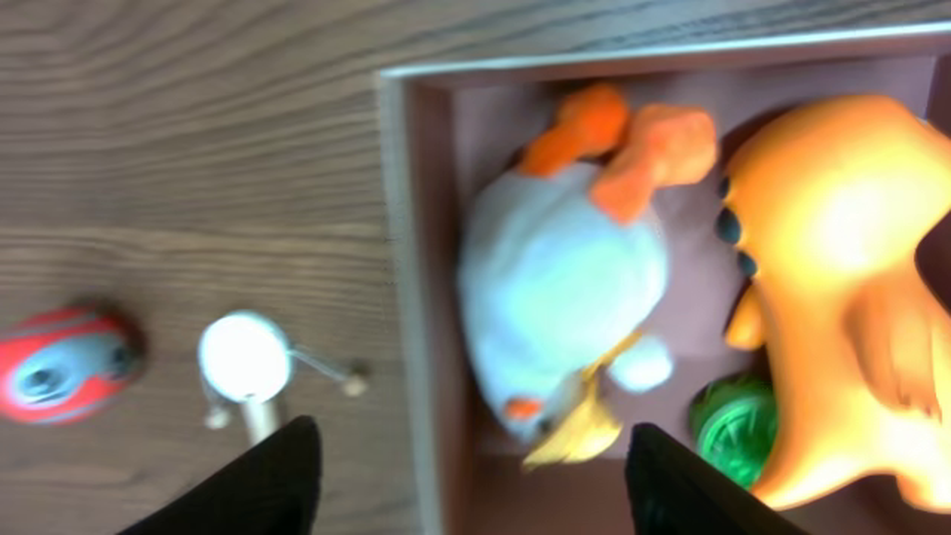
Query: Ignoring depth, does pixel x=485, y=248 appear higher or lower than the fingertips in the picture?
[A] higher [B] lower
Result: [A] higher
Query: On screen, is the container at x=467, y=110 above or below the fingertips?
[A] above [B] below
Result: [A] above
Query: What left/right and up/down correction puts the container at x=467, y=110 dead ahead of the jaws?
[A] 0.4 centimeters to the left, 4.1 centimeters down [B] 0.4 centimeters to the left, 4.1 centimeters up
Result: [B] 0.4 centimeters to the left, 4.1 centimeters up
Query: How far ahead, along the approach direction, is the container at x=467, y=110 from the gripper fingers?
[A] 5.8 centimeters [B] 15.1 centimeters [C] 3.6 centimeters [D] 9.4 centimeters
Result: [B] 15.1 centimeters
